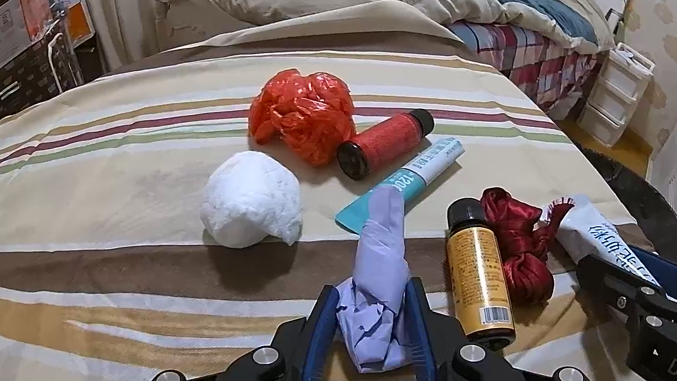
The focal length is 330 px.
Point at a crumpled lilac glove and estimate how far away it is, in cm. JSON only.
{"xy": [376, 281], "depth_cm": 11.6}
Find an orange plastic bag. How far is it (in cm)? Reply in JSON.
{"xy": [305, 117], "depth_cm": 16.7}
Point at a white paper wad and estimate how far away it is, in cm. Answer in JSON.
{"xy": [252, 208], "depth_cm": 12.4}
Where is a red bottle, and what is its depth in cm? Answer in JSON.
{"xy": [384, 144], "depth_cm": 18.1}
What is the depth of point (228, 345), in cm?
11.5
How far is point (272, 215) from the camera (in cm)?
13.0
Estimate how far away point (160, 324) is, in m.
0.115
